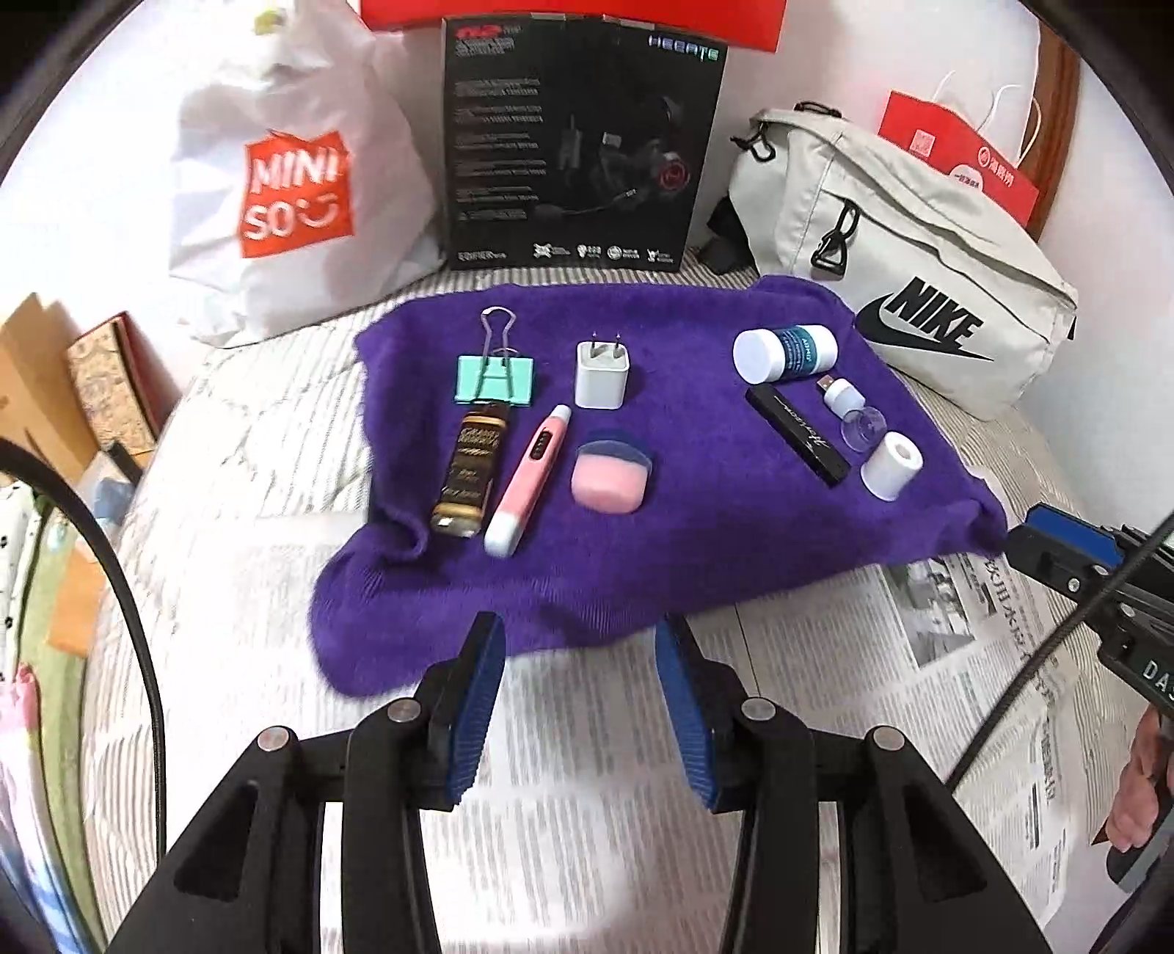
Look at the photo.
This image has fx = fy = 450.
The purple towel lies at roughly 21.2 cm from the camera.
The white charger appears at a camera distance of 23.0 cm.
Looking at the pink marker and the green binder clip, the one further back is the green binder clip.
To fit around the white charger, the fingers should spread 2.7 cm.
